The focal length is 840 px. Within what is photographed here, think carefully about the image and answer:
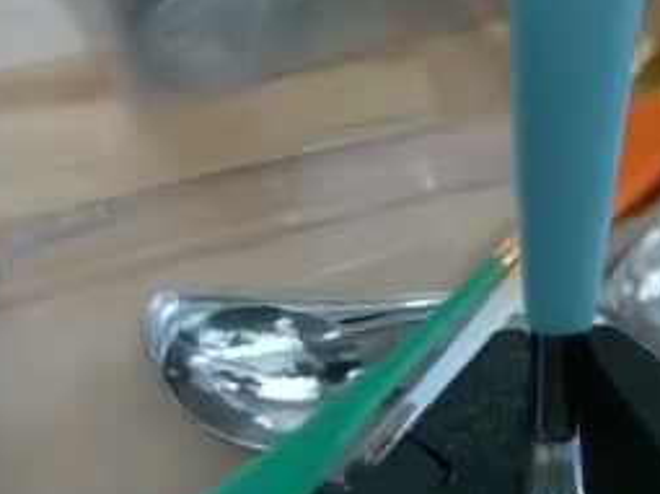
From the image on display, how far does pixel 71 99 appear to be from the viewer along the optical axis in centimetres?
23.9

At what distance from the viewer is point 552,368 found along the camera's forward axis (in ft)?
0.32

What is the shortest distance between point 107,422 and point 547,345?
0.14 meters

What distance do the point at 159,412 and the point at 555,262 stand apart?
148 mm

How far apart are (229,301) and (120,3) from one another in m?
0.08

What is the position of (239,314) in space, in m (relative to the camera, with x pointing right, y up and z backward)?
(-0.022, -0.017, -0.222)

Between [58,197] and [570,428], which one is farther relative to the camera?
[58,197]

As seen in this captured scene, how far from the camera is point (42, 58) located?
241 millimetres

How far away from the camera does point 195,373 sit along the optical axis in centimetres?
21.6

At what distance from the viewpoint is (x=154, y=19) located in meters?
0.22

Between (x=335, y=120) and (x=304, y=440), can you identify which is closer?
(x=304, y=440)

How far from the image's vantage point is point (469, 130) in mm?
242

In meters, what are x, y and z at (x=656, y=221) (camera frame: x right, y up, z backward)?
(0.095, 0.007, -0.233)

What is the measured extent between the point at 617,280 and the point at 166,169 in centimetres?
12.6

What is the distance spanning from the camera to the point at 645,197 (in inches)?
8.94

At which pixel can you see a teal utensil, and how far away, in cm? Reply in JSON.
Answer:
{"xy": [578, 1], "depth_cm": 7.1}

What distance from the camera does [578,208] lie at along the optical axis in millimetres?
84

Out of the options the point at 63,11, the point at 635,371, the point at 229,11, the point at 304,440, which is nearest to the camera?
the point at 635,371
